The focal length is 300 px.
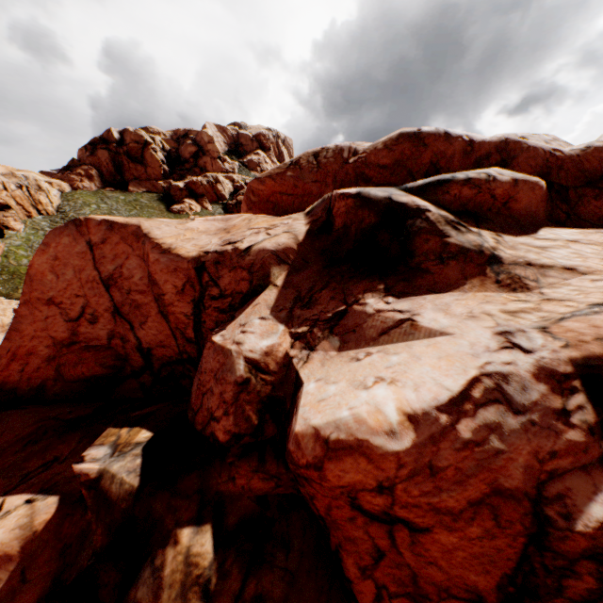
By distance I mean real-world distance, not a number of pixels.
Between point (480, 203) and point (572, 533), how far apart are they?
554 inches

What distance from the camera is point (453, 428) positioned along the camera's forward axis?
6445 mm

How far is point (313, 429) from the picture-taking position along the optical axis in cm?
754

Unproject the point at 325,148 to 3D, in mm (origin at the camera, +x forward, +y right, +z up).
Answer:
(23547, 1876, 11957)

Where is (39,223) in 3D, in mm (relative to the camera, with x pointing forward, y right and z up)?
(42344, -36852, 10917)

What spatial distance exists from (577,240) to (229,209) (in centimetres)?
5756

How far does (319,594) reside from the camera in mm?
8195

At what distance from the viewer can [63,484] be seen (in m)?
12.0

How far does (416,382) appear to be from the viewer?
7.71 meters

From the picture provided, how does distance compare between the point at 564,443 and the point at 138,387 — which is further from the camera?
the point at 138,387

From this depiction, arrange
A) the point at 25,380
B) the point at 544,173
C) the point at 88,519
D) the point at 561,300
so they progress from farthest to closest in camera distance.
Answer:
the point at 25,380, the point at 544,173, the point at 88,519, the point at 561,300

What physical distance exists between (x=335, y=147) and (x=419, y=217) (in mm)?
12493

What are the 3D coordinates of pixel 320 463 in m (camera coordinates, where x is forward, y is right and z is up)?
(6.97, 0.45, -3.73)

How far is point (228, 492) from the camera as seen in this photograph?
987 cm

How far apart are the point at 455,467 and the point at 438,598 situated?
331 cm

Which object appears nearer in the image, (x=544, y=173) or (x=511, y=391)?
(x=511, y=391)

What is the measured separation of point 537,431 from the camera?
6.34 metres

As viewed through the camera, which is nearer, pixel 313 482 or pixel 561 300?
pixel 313 482

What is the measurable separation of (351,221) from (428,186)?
178 inches

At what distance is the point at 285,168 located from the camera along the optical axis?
23578mm

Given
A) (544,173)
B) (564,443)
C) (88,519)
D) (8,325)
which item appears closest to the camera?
(564,443)

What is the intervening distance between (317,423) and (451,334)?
5045 millimetres

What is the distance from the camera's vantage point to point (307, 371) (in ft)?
35.0
